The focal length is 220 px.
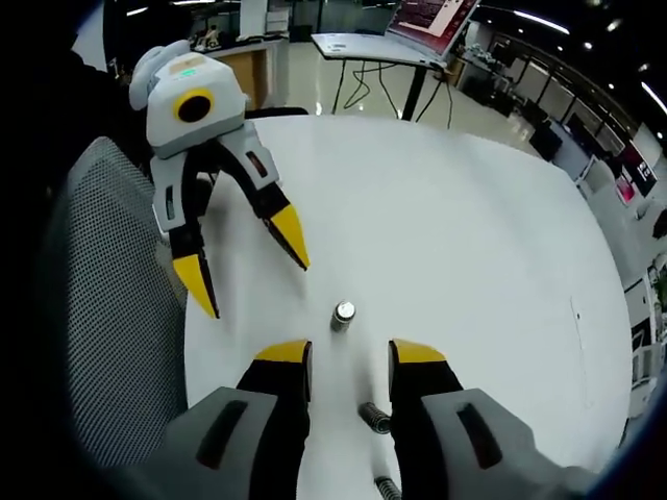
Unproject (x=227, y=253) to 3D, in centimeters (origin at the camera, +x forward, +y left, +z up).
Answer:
(22.1, 12.5, -0.6)

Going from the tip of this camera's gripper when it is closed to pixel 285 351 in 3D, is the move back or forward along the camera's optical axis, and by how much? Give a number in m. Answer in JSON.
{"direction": "back", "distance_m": 0.032}

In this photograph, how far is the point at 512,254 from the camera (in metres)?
0.258

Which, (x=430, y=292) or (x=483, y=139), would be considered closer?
(x=430, y=292)

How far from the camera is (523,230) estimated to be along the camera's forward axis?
0.949 feet

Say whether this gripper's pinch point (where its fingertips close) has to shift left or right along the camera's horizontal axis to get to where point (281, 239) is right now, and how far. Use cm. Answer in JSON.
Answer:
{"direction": "left", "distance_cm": 4.8}

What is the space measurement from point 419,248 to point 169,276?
0.967 ft

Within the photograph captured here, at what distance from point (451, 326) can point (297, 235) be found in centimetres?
17.7

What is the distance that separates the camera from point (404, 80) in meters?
2.652

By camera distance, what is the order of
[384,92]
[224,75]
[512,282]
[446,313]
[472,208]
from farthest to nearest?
[384,92]
[472,208]
[512,282]
[446,313]
[224,75]

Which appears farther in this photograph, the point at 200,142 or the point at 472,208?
the point at 472,208

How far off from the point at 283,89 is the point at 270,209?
241.3cm

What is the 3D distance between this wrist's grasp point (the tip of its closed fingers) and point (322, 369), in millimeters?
66

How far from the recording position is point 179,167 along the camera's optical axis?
0.114m

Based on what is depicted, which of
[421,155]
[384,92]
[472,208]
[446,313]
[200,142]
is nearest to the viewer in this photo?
[200,142]

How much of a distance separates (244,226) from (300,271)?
0.296ft

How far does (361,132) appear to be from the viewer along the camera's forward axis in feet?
1.206

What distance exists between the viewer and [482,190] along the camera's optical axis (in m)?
0.324

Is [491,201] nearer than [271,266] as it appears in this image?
No

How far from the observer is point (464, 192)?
31.3 centimetres

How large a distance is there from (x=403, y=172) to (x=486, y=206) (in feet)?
0.494

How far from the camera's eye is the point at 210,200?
25.8 cm

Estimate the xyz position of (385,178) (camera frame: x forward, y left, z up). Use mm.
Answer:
(304, -62, 100)

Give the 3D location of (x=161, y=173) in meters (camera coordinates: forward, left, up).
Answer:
(0.108, 0.125, 0.051)

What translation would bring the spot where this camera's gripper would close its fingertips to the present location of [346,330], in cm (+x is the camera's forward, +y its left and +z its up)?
(6.5, 0.0, -1.4)

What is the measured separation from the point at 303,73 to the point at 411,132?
3.175 m

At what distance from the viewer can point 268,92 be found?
1631mm
